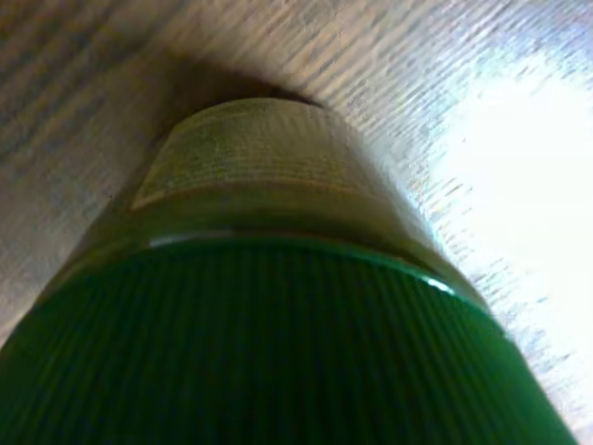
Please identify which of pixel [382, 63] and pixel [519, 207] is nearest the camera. pixel [382, 63]
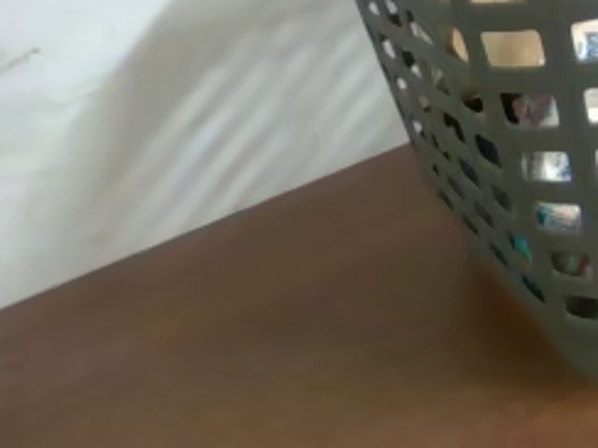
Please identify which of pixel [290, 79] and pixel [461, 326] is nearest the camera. pixel [461, 326]
